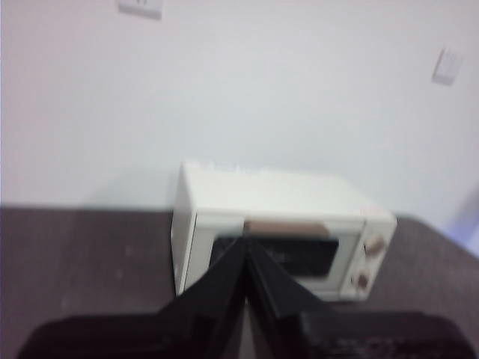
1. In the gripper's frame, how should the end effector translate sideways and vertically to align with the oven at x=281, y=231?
Move the gripper 5.4 cm right and 18.7 cm down.
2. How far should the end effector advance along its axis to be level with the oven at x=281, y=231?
Approx. 35.9 cm.
